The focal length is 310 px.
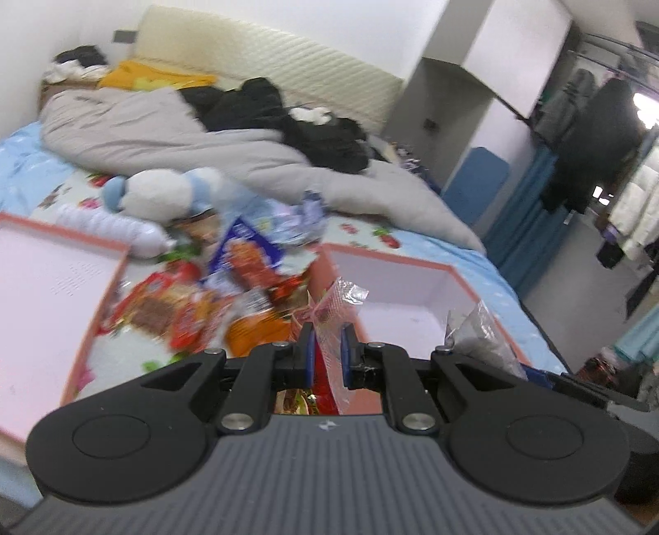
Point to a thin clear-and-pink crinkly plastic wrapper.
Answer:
[336, 307]

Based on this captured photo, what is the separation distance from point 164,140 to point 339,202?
0.501 metres

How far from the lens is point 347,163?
959 mm

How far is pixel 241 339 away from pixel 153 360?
12.3 centimetres

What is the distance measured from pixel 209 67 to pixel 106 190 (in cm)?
155.0

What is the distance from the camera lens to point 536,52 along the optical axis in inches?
54.77

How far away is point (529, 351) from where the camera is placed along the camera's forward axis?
682 mm

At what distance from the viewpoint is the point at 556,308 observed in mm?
1911

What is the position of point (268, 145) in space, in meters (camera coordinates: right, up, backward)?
(-0.172, 0.322, -0.824)

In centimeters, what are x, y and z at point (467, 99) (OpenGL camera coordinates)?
(98.3, 113.3, -182.9)

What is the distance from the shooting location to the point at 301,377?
0.094 meters

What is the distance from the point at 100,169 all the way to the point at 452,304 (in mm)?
861

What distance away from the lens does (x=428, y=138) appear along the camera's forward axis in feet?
7.067

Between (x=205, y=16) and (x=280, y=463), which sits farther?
(x=205, y=16)

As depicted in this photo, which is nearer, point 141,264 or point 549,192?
point 141,264

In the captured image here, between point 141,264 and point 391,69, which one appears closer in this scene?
point 141,264

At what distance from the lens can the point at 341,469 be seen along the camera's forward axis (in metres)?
0.046

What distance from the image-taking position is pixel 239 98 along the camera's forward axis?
3.257ft
